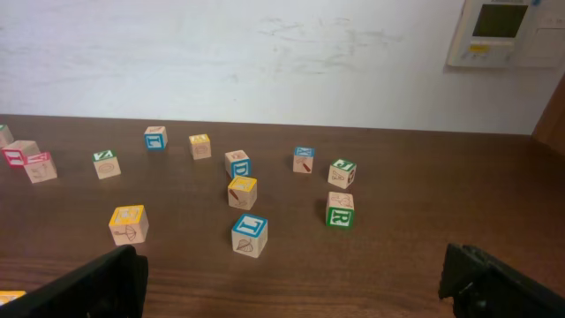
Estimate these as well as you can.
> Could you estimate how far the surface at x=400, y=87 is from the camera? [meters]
0.581 meters.
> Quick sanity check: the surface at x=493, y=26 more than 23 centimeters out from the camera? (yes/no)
Yes.
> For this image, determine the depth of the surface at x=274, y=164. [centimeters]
47.9 centimeters.
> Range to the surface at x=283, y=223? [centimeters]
35.7 centimeters.
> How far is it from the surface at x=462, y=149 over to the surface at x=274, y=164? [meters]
0.374 meters.
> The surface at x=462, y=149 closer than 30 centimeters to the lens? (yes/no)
No.
